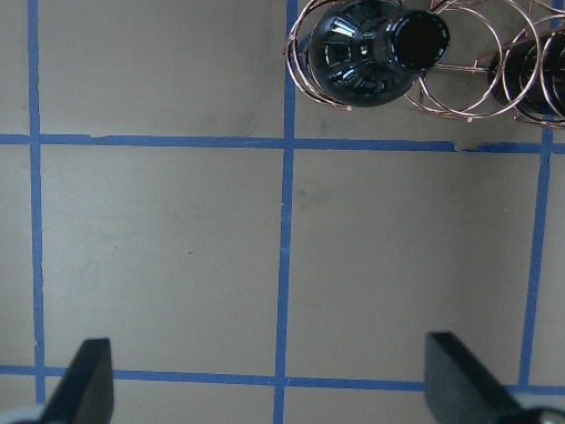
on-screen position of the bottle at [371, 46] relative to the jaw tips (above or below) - Above
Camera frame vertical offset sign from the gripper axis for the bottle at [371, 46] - Up
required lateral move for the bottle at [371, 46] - Right
